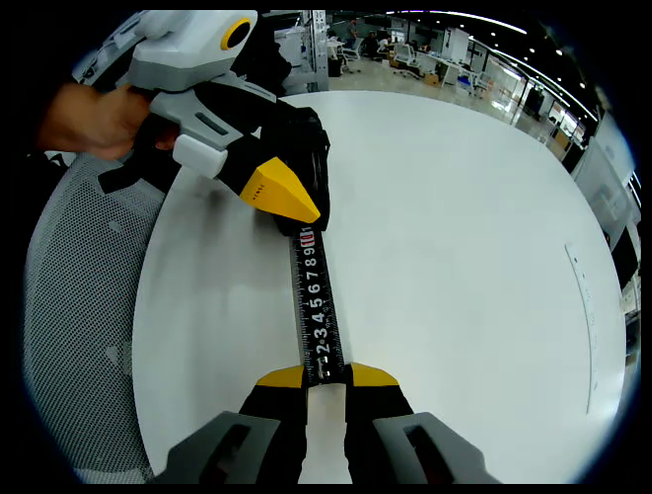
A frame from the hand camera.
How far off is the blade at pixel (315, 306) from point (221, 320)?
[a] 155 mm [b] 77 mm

[b] 77 mm

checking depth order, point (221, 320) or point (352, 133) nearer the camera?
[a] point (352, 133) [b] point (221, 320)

[b] point (221, 320)

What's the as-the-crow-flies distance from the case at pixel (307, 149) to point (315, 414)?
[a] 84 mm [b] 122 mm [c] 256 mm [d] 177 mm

[d] 177 mm

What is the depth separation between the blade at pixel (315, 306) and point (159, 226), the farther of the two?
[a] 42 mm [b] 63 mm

[b] 63 mm

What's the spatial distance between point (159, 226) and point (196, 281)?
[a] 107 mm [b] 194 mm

[a] 107 mm

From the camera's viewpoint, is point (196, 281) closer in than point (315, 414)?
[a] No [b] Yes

[a] No

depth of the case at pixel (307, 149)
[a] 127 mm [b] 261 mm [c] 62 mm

[a] 127 mm

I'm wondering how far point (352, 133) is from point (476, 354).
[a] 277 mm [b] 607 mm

[a] 277 mm

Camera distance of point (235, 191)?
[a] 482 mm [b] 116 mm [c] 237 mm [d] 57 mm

[b] 116 mm

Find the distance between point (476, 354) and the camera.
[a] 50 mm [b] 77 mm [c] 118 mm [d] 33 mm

[c] 118 mm

